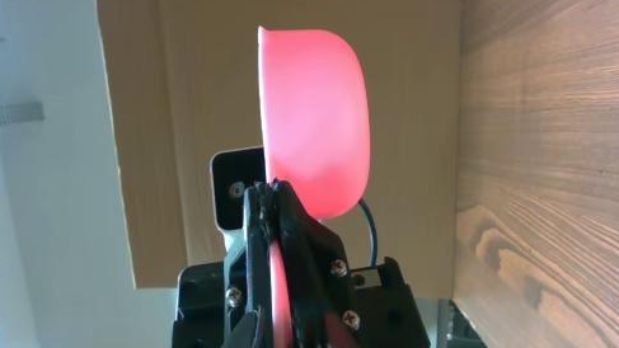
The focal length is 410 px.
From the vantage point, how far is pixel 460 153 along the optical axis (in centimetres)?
84.2

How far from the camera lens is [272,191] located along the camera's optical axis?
11.6 centimetres

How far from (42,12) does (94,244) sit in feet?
4.288

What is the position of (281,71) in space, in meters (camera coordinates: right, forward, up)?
(-0.009, 0.135, 0.033)

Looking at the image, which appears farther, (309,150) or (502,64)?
(502,64)

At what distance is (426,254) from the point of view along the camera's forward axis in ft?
2.955

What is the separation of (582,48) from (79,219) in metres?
2.524

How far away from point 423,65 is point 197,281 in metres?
0.744

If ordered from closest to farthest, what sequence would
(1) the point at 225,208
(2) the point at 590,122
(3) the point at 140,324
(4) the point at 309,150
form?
(4) the point at 309,150 < (1) the point at 225,208 < (2) the point at 590,122 < (3) the point at 140,324

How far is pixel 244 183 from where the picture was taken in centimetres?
20.9

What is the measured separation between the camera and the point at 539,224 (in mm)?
546

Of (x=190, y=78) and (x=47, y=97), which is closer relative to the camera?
(x=190, y=78)

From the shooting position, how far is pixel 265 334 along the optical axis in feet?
0.280

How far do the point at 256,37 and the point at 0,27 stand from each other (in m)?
2.084

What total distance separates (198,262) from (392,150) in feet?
1.592

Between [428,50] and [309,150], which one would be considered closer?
[309,150]

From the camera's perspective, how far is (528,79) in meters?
0.568

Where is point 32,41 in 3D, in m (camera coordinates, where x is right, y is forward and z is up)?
(-1.484, 2.136, 0.712)

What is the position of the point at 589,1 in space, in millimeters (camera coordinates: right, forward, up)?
(292, 442, 180)

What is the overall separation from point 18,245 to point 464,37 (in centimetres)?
263.5

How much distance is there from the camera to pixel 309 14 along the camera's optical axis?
0.797 metres

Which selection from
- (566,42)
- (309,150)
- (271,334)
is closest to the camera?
(271,334)

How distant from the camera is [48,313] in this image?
2.442 meters
